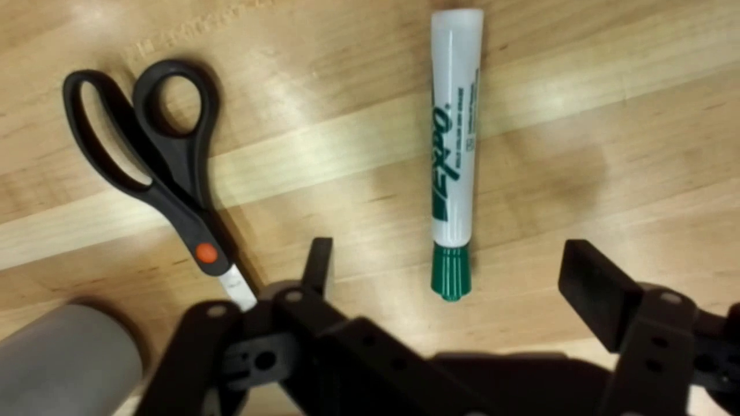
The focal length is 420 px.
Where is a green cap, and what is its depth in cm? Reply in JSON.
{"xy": [452, 273], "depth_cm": 18.7}
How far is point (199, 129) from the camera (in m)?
0.19
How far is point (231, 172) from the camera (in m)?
0.21
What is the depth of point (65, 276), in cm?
25.6
